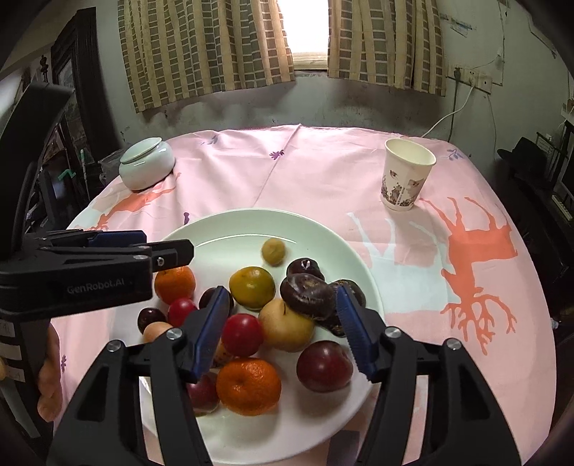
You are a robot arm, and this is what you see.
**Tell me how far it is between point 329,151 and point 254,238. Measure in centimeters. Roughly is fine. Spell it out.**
Twenty-five centimetres.

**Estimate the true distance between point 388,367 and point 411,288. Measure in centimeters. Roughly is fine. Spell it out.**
Sixteen centimetres.

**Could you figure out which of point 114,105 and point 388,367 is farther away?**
Point 114,105.

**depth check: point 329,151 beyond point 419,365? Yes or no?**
Yes.

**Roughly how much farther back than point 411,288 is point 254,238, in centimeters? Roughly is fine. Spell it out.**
Six centimetres.

